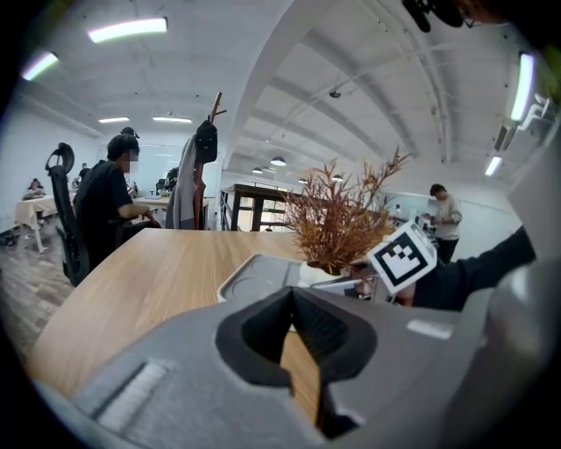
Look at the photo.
Question: Tell me how far into the scene the surface at x=273, y=162 sits, measured from the camera. Roughly is fine. Answer in a sentence.
Answer: The estimated depth of the surface at x=273, y=162 from the camera is 4111 mm.

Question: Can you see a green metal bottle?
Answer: no

Question: Under 600 mm from the camera, the coat stand?
Answer: no

Question: How far is the surface at x=240, y=192 located from the surface at x=224, y=242? Roughly is fine. Answer in a sentence.
Answer: The straight-line distance between the surface at x=240, y=192 and the surface at x=224, y=242 is 368 mm.

